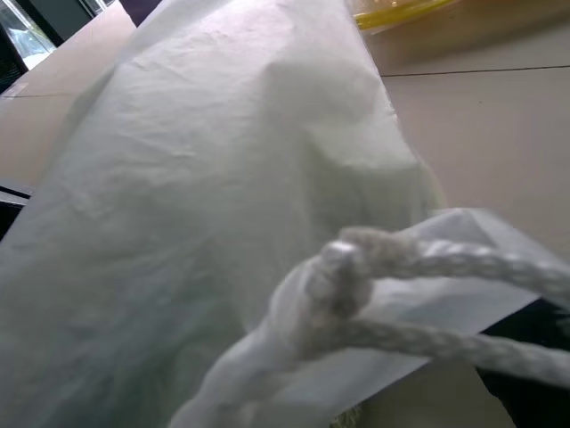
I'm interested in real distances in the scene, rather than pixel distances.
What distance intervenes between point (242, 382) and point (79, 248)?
9.2 centimetres

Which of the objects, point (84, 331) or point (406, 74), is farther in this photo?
point (406, 74)

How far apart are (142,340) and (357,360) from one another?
86 millimetres

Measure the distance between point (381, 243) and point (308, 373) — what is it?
0.06 meters

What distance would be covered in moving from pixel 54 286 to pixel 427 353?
0.15m

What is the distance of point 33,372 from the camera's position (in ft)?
0.47

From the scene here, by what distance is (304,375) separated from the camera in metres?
0.13

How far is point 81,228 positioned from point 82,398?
7.0 cm

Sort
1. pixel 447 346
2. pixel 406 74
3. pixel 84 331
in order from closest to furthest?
pixel 447 346
pixel 84 331
pixel 406 74

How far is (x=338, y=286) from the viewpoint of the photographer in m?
0.10

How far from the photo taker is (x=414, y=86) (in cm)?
20.1

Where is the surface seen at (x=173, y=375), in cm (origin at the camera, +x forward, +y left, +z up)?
(13.7, 4.1, -6.3)

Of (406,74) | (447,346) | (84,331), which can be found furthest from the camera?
(406,74)

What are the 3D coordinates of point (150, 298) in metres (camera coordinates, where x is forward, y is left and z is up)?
(0.148, 0.054, -0.036)

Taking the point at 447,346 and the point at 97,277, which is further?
the point at 97,277

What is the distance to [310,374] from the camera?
0.14m

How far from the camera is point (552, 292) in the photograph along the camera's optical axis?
0.288 feet

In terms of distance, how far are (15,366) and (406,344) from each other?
0.15m

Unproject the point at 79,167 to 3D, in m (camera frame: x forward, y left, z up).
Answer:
(0.163, 0.092, 0.022)

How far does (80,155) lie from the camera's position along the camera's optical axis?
164 millimetres

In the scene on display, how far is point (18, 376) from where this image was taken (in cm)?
14.2

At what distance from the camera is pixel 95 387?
5.58 inches

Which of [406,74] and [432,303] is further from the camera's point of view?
[406,74]
